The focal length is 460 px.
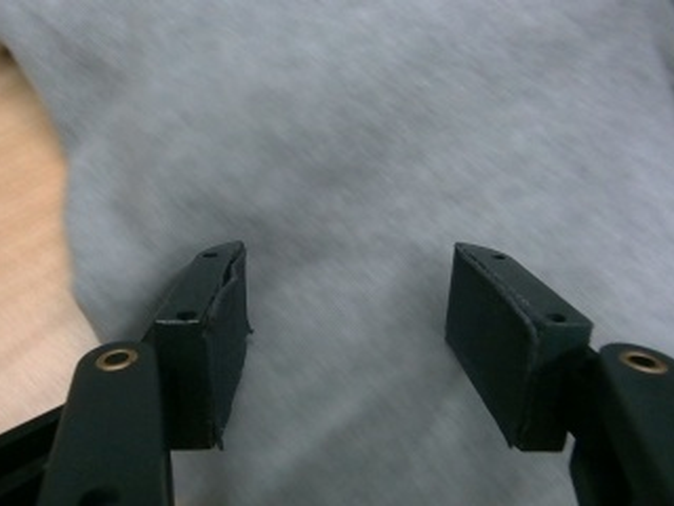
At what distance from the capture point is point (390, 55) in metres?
0.112

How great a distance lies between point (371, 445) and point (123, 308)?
0.184ft

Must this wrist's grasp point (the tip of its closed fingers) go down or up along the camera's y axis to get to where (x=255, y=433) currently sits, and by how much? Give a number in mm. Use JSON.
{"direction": "down", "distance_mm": 28}

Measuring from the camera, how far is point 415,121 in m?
0.110

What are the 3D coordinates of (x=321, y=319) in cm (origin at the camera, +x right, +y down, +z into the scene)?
(-0.3, 1.4, 9.5)

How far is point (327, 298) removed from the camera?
96mm

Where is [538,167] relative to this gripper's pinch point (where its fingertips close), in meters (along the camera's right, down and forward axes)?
(0.046, -0.027, 0.000)

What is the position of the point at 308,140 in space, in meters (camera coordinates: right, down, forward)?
(-0.006, -0.025, 0.101)

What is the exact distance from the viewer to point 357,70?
0.108 m

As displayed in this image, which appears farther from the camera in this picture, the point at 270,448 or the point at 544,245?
the point at 544,245

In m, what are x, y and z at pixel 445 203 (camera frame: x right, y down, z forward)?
(0.025, -0.011, 0.106)

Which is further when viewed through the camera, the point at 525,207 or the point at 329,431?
the point at 525,207

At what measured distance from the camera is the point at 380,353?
93 millimetres

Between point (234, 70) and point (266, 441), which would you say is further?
point (234, 70)

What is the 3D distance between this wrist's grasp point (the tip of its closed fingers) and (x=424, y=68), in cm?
5.6

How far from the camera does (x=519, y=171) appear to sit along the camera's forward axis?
0.112m

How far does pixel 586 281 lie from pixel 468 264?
1.30 inches

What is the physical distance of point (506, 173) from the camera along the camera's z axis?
11.2 centimetres

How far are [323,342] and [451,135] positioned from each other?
5.9 centimetres

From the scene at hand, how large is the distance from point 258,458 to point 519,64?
11.5 centimetres

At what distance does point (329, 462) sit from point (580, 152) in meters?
0.094

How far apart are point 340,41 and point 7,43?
9.3 centimetres

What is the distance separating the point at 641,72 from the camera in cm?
13.5

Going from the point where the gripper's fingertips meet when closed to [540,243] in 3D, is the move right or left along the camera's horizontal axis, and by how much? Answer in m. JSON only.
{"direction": "right", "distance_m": 0.043}

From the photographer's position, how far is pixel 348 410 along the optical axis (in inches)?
3.47
